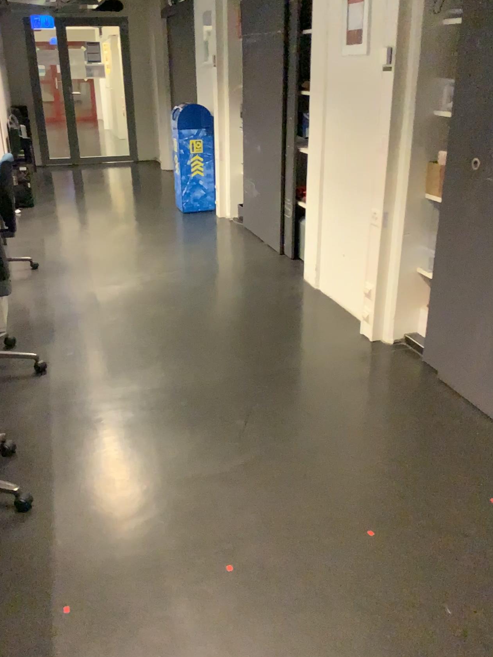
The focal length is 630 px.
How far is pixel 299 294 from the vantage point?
4.27 m

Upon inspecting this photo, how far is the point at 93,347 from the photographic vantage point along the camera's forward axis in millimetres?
3478

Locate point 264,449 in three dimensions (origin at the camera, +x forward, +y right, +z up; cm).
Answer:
(258, 7, -50)

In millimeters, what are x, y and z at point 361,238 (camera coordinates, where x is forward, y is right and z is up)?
(3694, 677, 532)

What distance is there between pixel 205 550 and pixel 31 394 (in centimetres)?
136

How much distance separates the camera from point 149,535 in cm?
211

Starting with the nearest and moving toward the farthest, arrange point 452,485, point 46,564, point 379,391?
point 46,564
point 452,485
point 379,391

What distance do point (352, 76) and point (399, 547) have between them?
258 cm

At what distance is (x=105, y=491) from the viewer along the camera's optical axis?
233 cm

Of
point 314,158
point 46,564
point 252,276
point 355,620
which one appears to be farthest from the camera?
point 252,276

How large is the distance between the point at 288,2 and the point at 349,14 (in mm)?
1120

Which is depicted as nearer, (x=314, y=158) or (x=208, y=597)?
(x=208, y=597)

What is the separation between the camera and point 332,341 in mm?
3559

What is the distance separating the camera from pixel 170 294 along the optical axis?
4.25 m

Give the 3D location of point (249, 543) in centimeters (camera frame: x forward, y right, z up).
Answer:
(207, 1, -71)

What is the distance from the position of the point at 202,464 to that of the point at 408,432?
892 mm

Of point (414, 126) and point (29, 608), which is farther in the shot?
point (414, 126)

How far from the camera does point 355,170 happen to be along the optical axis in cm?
366

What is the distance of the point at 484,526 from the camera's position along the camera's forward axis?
214 cm

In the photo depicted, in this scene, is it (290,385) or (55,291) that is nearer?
(290,385)

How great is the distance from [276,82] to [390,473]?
3.40m

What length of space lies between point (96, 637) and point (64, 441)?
3.38ft

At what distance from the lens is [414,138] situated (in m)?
3.10
